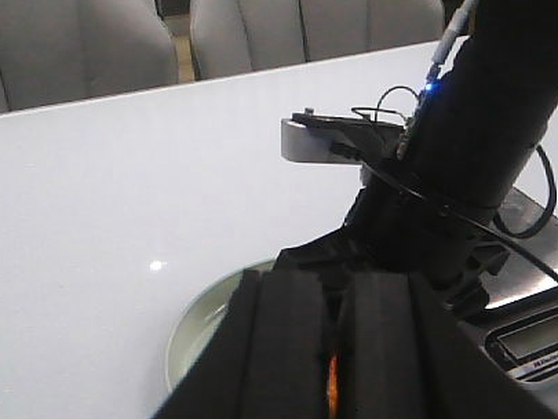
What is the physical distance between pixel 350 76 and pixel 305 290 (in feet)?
2.786

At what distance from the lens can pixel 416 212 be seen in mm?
336

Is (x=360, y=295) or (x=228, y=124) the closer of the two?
(x=360, y=295)

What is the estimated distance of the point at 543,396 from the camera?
0.441 m

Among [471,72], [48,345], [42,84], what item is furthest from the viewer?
[42,84]

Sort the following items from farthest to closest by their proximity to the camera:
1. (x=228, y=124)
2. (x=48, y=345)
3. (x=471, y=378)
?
1. (x=228, y=124)
2. (x=48, y=345)
3. (x=471, y=378)

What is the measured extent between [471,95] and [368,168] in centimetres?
7.4

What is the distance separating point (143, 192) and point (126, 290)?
0.152 meters

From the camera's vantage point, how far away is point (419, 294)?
107 millimetres

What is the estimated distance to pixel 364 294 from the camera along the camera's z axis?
10.7cm

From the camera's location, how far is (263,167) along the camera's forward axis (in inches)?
28.34

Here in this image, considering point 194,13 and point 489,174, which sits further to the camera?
point 194,13

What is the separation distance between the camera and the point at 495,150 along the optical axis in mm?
314

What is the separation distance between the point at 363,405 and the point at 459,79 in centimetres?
25.3

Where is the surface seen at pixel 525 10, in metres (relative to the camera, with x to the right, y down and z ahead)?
(0.106, -0.086, 0.280)

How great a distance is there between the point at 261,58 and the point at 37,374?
2.778 ft

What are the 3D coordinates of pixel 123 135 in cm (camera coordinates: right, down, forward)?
(-17.9, -8.6, 79.7)

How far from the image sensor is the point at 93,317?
21.03 inches

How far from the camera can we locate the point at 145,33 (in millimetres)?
1064

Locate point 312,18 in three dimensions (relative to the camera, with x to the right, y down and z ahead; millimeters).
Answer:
(62, -361, 1258)

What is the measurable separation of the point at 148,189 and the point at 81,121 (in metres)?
0.195

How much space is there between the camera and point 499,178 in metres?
0.324

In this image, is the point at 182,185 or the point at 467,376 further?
the point at 182,185
